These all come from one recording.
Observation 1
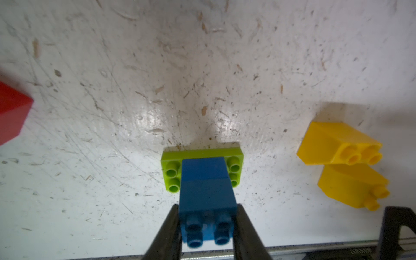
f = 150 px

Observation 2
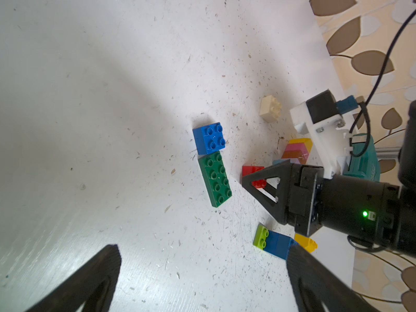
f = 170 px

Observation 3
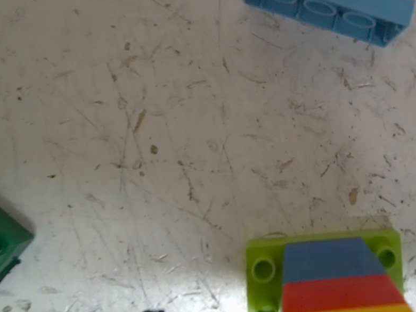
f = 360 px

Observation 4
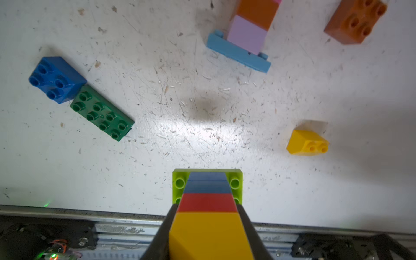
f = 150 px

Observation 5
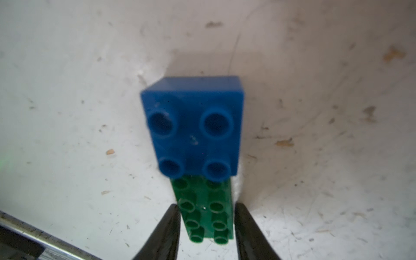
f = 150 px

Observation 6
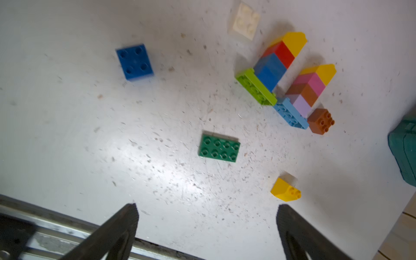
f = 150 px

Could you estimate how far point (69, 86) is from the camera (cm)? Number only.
16.9
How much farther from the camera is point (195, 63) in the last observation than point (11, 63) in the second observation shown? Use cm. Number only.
7.9
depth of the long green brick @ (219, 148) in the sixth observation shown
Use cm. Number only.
22.2
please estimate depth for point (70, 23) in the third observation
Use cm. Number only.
16.3
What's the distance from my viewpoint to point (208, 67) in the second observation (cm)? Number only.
23.6
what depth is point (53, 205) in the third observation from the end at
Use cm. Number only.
24.2
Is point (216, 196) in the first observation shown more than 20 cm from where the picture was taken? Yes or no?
no
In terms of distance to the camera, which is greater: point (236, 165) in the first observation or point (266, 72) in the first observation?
point (236, 165) in the first observation
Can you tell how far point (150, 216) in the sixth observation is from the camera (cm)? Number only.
22.4
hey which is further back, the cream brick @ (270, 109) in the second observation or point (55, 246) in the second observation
cream brick @ (270, 109) in the second observation
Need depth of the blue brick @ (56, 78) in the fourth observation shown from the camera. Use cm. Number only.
14.4
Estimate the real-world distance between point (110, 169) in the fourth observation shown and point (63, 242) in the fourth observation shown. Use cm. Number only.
16.6
